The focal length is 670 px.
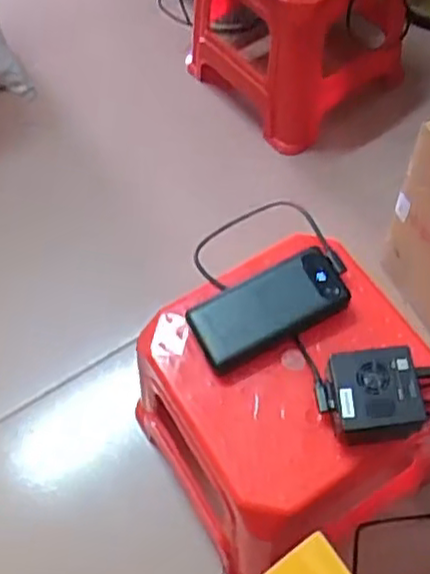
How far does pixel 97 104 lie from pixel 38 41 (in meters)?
0.214

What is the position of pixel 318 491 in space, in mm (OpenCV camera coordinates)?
(93, 182, 603)

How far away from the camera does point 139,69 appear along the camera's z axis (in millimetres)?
1418

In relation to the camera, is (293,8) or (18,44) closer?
(293,8)

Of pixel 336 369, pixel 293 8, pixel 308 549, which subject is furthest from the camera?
pixel 293 8

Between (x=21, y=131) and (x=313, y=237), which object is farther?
(x=21, y=131)

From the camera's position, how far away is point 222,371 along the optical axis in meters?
0.649

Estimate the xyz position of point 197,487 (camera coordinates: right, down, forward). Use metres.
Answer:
(-0.018, 0.212, 0.728)

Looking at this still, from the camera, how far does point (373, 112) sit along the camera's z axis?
1087mm

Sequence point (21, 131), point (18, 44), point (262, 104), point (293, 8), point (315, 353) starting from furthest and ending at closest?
point (18, 44)
point (21, 131)
point (262, 104)
point (293, 8)
point (315, 353)

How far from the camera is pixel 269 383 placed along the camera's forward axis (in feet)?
2.135

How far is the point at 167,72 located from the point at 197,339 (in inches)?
35.00

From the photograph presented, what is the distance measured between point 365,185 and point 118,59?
2.344 ft

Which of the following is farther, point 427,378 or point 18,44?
point 18,44

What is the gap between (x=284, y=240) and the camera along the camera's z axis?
72.2 cm

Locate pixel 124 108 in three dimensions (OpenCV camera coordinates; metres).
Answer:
(-0.207, -0.409, 1.535)

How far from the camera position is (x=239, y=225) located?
29.14 inches

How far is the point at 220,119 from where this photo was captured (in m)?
1.419

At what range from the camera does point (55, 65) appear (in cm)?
163.4

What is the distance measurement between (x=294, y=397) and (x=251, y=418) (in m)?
0.046

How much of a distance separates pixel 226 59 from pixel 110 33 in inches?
21.54

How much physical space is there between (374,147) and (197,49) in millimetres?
333

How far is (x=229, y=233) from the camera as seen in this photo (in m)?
0.739
